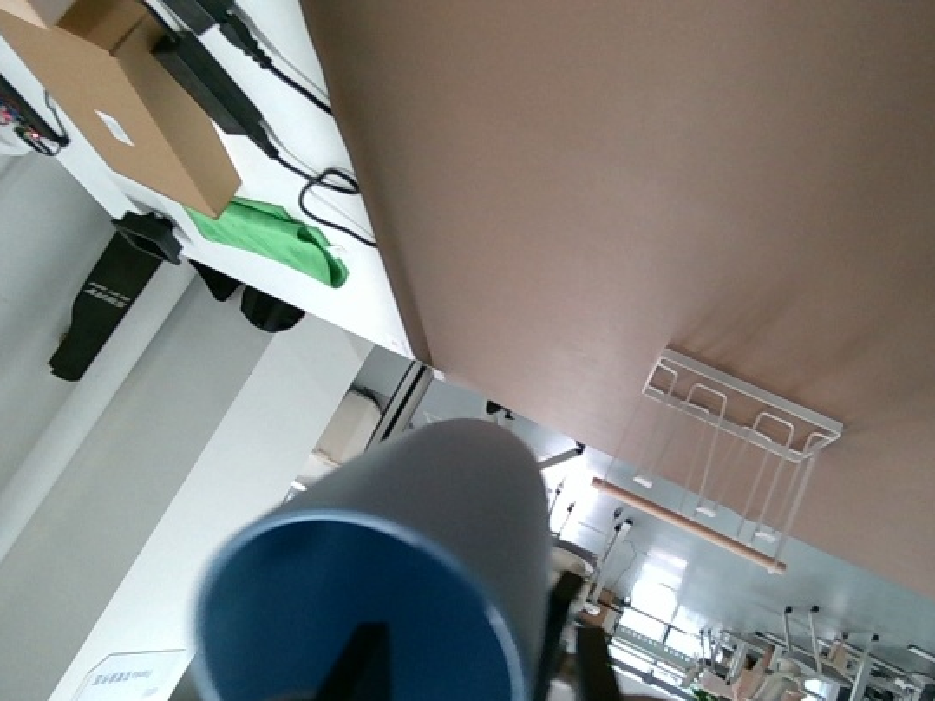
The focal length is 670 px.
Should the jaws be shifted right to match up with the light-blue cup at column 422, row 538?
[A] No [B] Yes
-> [A]
